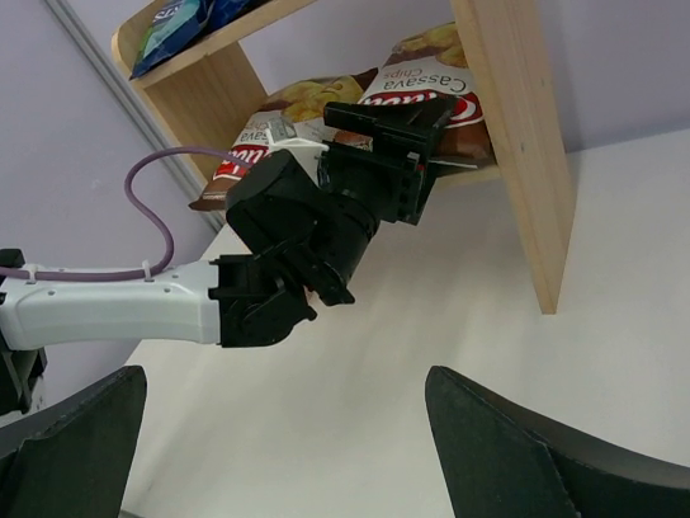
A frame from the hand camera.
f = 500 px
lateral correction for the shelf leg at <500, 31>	Right.
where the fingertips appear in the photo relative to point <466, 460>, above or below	Above.
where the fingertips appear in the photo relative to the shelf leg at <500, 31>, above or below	Below.
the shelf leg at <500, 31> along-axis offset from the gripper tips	38.3 cm.
